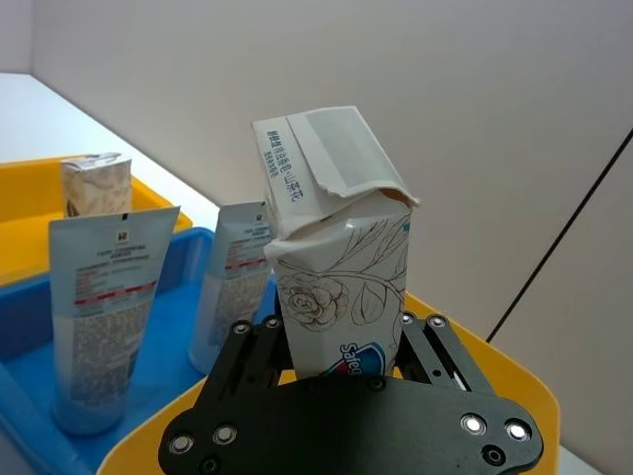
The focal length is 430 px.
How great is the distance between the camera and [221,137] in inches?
25.37

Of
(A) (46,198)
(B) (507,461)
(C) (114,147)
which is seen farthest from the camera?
(C) (114,147)

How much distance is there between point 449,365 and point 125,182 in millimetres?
398

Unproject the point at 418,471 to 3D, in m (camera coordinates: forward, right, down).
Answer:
(0.094, 0.023, 0.052)

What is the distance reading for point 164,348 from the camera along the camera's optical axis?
397mm

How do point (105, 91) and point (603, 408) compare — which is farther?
point (105, 91)

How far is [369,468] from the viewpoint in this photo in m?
0.095

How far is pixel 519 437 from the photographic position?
0.104 metres

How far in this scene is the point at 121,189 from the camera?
0.442 m

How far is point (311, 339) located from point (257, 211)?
193 mm

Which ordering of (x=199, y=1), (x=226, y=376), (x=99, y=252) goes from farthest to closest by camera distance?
1. (x=199, y=1)
2. (x=99, y=252)
3. (x=226, y=376)

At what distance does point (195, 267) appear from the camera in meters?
0.469

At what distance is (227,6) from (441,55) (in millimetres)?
304

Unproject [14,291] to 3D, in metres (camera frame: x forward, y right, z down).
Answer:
(0.304, -0.213, 0.038)

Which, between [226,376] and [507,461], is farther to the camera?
[226,376]

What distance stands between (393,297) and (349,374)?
0.083 feet

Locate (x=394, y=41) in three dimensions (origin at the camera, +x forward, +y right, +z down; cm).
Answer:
(46.2, 8.4, -21.2)

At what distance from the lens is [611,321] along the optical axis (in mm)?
412

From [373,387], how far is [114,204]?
39.9 centimetres

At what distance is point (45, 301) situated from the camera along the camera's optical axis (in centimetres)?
32.6

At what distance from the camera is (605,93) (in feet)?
1.217

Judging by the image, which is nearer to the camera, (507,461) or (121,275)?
(507,461)

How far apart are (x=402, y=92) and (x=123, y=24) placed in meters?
0.493
